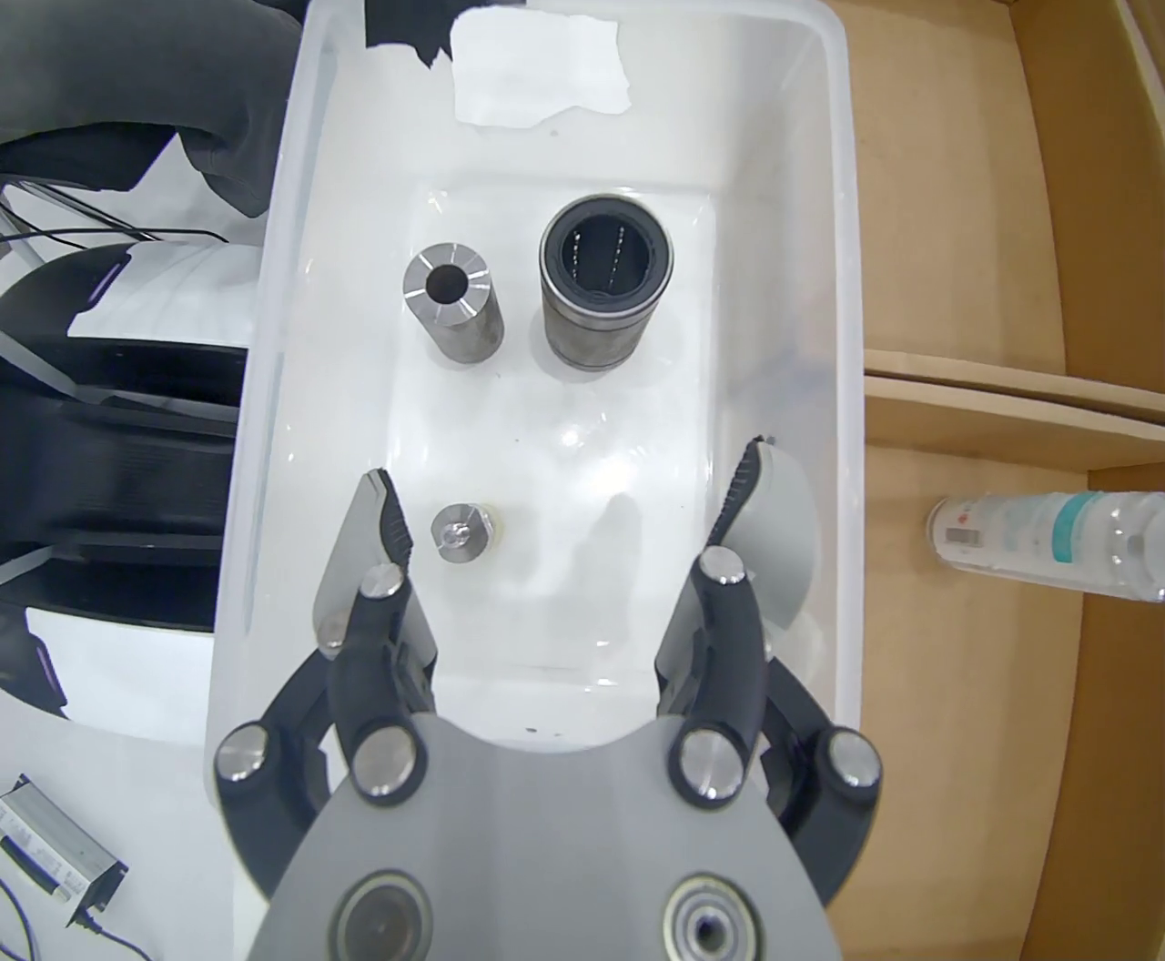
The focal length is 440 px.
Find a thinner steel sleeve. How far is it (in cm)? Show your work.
Location: (455, 310)
Opposite edges: (419, 322), (492, 285)
Apparent span = √((492 - 419)² + (322 - 285)²) = 82 px
Actual span ≈ 3.4 cm
Depth = focal length × actual span / apparent span = 440 × 3.4 / 82 = 18.2 cm
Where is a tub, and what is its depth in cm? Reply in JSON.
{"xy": [847, 273], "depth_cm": 13.8}
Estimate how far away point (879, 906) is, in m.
0.206
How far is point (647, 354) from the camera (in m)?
0.234
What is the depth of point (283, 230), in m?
0.136
